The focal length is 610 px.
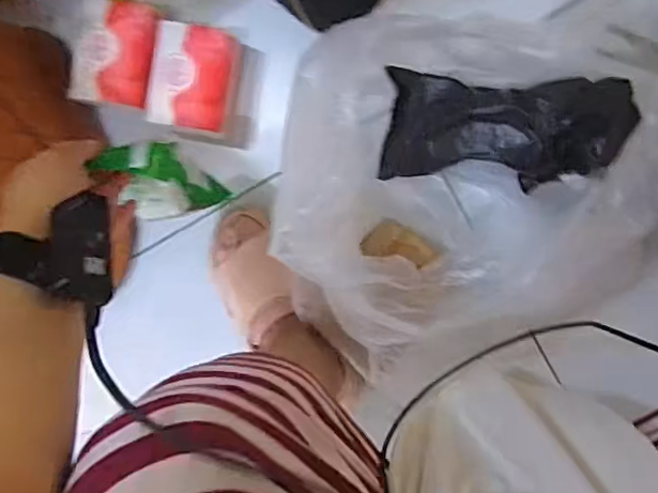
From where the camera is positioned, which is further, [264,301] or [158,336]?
[158,336]

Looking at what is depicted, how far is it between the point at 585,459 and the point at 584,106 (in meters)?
0.338

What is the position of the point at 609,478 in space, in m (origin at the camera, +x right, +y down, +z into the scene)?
(0.191, 0.158, 0.391)

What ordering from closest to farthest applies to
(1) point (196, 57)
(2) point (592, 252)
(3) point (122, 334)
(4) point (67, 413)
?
(4) point (67, 413)
(2) point (592, 252)
(1) point (196, 57)
(3) point (122, 334)

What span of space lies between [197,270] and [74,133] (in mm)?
212

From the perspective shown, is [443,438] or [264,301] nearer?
[443,438]

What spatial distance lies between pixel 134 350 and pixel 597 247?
55.8 centimetres

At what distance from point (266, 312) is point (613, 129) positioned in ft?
1.377

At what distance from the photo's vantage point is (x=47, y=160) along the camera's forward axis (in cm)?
50.6

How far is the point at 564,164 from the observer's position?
1.947 feet

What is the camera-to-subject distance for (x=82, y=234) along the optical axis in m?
0.403

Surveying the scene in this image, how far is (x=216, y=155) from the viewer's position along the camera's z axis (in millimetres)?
788

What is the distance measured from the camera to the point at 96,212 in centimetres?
40.7

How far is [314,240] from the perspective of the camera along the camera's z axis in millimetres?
547

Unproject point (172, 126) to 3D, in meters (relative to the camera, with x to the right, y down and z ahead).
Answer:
(-0.171, -0.137, 0.738)

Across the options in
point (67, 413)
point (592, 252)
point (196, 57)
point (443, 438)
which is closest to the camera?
point (67, 413)

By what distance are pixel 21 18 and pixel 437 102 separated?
51.3 centimetres

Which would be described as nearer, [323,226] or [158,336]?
[323,226]

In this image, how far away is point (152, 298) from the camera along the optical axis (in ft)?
2.650

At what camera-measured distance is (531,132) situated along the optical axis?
60.9 centimetres

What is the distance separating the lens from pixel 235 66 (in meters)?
0.761

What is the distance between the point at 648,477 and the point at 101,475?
1.040 feet

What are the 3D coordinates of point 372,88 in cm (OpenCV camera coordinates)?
(5.4, -18.0, 69.9)
